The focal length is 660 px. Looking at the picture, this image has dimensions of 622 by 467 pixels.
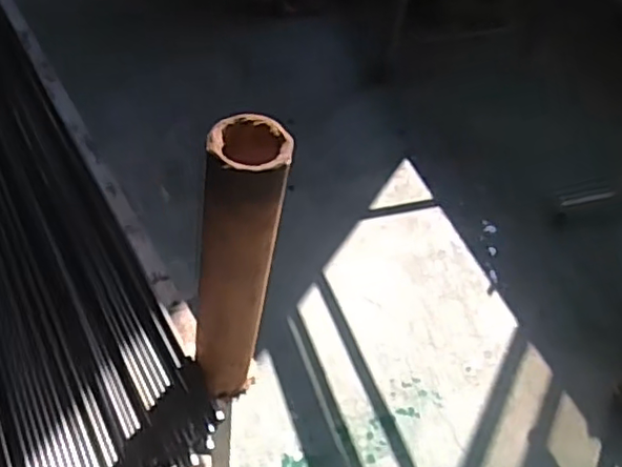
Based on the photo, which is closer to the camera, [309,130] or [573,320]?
[573,320]

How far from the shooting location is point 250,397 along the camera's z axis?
5.557 feet

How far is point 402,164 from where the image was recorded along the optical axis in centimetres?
247.7

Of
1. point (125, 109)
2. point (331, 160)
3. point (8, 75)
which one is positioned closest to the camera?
point (8, 75)

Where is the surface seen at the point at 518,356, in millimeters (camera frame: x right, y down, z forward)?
(559, 330, 1872)

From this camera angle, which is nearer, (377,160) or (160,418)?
(160,418)

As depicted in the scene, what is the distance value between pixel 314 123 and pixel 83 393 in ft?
5.79

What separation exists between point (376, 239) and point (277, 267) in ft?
1.22

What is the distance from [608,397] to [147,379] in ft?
4.40

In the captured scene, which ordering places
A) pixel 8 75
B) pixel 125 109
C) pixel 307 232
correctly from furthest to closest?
pixel 125 109 → pixel 307 232 → pixel 8 75

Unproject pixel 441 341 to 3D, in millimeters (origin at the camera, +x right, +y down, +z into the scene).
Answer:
(360, 298, 1896)

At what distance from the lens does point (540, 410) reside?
1.75m

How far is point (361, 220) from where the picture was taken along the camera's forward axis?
7.178 ft

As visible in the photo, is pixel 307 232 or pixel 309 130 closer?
pixel 307 232

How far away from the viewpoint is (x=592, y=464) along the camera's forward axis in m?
1.68

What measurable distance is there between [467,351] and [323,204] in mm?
644

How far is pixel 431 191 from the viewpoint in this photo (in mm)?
2390

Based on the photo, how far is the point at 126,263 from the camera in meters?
1.15

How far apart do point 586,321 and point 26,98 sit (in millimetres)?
1557

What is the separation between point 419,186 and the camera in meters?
2.36

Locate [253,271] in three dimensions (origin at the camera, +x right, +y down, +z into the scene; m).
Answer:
(-0.074, 0.049, 0.844)

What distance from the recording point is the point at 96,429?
0.95 metres

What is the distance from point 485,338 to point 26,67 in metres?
1.42
